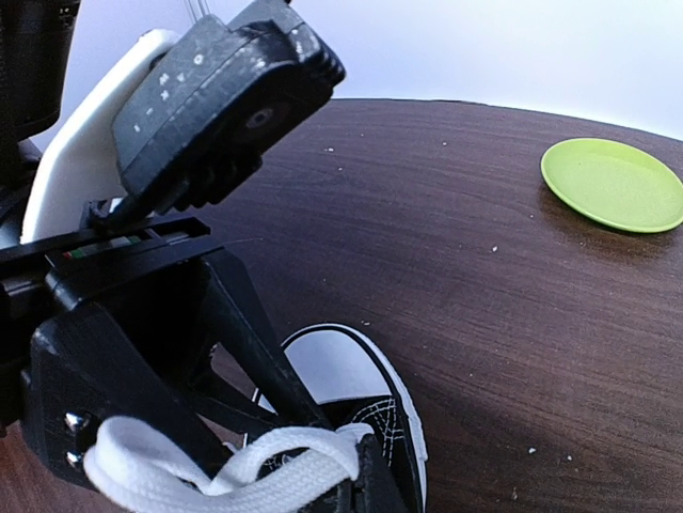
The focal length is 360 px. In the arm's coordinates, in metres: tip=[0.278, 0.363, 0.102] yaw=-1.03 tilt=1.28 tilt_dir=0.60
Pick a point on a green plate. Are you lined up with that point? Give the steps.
Green plate: pixel (608, 181)
Spot straight below the gripper: (392, 499)
Gap right in the image: about 0.237 m
Gap up in the image: about 0.222 m
Image right, in the arm's axes = (cos(yaw), sin(yaw)) = (cos(-1.03), sin(-1.03)) = (0.515, -0.857)
Image up, in the arm's axes = (-sin(yaw), cos(yaw)) = (0.857, 0.515)
Move = gap right * image right + gap up * image up = 0.237 * (0.515, -0.857) + 0.222 * (0.857, 0.515) = (0.312, -0.089) m
Goal = tip + move = (0.278, 0.363) + (0.312, -0.089) = (0.590, 0.274) m
Distance to move = sqrt(0.312^2 + (-0.089)^2) = 0.324 m
Lined up (within 0.02 m)? 0.324 >= 0.02, so no
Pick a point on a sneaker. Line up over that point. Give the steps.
Sneaker: pixel (345, 371)
Spot straight below the gripper: (392, 499)
Gap right in the image: about -0.013 m
Gap up in the image: about 0.056 m
Image right, in the arm's axes = (cos(yaw), sin(yaw)) = (cos(-1.03), sin(-1.03)) = (0.515, -0.857)
Image up, in the arm's axes = (-sin(yaw), cos(yaw)) = (0.857, 0.515)
Move = gap right * image right + gap up * image up = -0.013 * (0.515, -0.857) + 0.056 * (0.857, 0.515) = (0.041, 0.040) m
Goal = tip + move = (0.278, 0.363) + (0.041, 0.040) = (0.319, 0.403) m
Distance to move = sqrt(0.041^2 + 0.040^2) = 0.057 m
Lined up before moving (within 0.02 m)? 0.057 >= 0.02, so no
